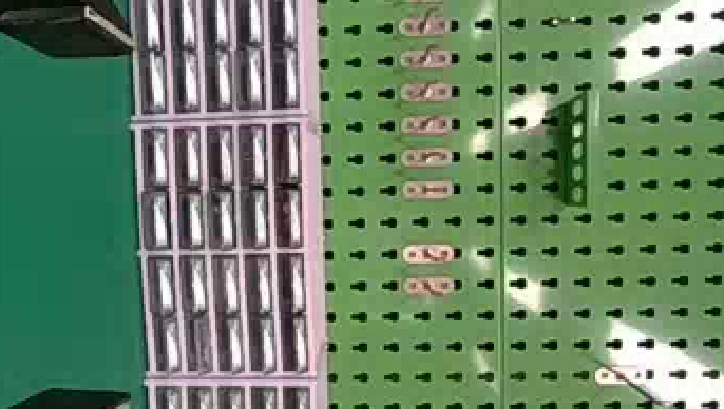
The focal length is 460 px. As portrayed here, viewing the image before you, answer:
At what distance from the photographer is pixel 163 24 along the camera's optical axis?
22.20 inches

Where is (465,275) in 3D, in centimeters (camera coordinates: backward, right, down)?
(-70.9, 16.0, 11.1)

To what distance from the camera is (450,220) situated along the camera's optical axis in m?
0.722

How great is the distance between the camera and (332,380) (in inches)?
28.47

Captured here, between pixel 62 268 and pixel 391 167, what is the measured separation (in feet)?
1.485

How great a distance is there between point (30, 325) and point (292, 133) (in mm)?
329

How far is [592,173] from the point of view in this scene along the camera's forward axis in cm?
64.5

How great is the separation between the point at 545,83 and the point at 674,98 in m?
0.192

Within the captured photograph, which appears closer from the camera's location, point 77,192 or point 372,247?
point 77,192

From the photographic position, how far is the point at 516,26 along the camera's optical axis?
709 mm

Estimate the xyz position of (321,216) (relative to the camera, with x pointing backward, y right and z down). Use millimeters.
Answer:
(-702, -62, 19)

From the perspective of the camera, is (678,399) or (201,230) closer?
(201,230)

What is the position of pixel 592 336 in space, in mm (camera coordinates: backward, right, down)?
(-704, 358, 206)

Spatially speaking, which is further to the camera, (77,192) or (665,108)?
(665,108)

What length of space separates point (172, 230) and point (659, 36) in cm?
74.9

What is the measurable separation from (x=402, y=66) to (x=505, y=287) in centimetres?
37.7

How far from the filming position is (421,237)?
0.710 metres

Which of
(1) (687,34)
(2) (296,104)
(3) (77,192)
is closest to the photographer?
(3) (77,192)

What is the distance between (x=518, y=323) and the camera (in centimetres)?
70.8

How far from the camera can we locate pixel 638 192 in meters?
0.697

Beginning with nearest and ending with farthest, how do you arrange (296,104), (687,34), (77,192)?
(77,192), (296,104), (687,34)

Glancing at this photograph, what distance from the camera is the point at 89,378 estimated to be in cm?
46.4

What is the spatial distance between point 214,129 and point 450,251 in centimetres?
38.8
